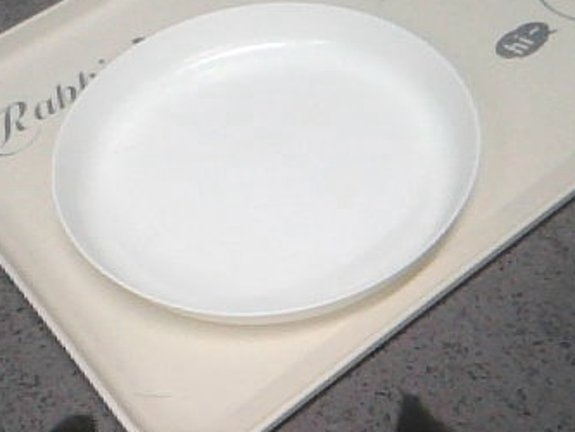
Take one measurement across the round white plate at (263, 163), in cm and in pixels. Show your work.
Actual size ≈ 18.0 cm
Opposite edges: (54, 163), (475, 163)
Size in pixels = 475 - 54 = 421 px
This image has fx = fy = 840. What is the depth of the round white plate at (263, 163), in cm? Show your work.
Depth = focal length * actual size / size in pixels = 840 * 18.0 / 421 = 35.9 cm
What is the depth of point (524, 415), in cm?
29.5
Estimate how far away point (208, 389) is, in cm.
31.6
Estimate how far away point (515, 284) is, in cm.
32.7
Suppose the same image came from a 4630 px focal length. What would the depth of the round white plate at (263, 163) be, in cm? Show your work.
Depth = focal length * actual size / size in pixels = 4630 * 18.0 / 421 = 198.0 cm
